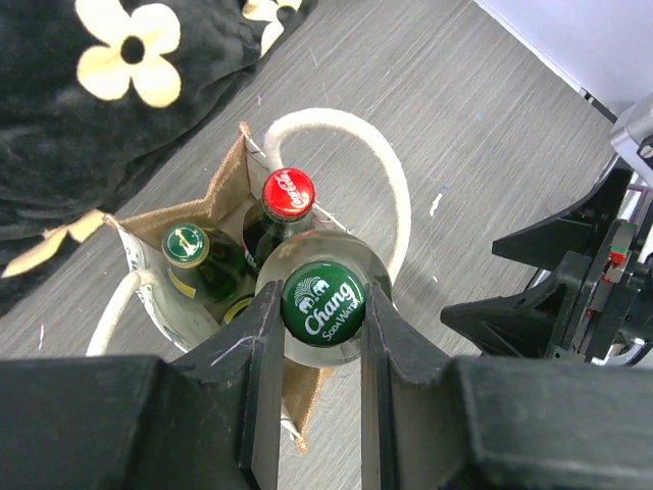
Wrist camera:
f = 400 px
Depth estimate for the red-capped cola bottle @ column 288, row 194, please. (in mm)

206 millimetres

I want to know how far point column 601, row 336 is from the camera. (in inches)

9.0 inches

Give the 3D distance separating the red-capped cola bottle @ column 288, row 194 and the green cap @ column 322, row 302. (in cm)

10.1 centimetres

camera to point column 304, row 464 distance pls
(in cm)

41.2 centimetres

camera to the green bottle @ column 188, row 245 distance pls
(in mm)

249 millimetres

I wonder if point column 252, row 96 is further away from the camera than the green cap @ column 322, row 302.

yep

